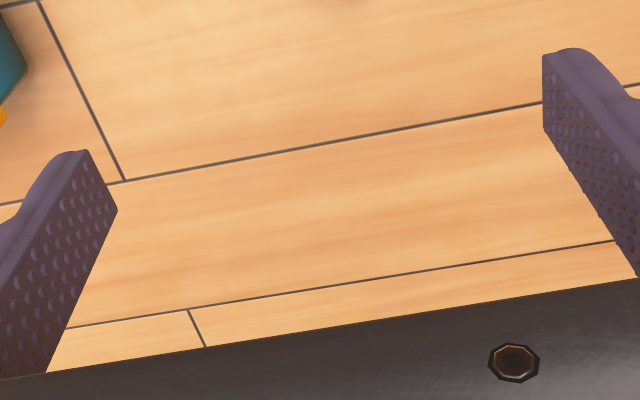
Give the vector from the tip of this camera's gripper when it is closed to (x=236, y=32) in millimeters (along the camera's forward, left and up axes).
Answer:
(185, 44, 77)

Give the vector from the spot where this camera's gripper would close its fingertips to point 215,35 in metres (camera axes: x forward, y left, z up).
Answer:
(0.186, 0.056, 0.076)

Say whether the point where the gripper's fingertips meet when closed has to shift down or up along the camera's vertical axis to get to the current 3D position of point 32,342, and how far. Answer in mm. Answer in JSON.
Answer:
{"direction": "down", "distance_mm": 43}

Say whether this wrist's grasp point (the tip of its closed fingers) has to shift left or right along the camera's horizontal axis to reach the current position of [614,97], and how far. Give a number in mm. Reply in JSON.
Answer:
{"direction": "right", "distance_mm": 58}

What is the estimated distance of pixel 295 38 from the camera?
0.339 meters

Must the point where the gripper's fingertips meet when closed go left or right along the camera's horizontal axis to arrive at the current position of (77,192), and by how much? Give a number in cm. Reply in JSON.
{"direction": "left", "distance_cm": 5.5}

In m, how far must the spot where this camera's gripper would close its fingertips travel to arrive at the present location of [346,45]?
0.203

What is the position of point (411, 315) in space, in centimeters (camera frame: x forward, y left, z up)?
(6.6, -1.0, -1.3)

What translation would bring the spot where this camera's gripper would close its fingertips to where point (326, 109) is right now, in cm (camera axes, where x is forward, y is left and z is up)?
(21.3, -0.6, 3.9)

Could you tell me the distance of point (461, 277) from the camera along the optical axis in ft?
1.465

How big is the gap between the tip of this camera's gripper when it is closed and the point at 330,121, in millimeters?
221

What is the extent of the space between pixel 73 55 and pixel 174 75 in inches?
2.22

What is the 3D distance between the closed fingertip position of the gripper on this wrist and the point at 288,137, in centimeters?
22.6

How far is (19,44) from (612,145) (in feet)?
1.079

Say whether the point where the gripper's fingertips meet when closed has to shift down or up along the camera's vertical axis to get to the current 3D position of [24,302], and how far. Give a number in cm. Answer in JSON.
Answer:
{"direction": "down", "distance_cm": 3.5}

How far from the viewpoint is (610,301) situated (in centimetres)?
6.2

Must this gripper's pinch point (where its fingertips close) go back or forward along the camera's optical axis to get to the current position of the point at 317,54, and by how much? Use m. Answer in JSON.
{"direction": "forward", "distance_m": 0.193}

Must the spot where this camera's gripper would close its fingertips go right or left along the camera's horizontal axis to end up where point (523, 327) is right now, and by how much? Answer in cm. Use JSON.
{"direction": "right", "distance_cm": 2.2}

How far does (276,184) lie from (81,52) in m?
0.139

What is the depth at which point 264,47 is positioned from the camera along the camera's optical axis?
0.342 metres
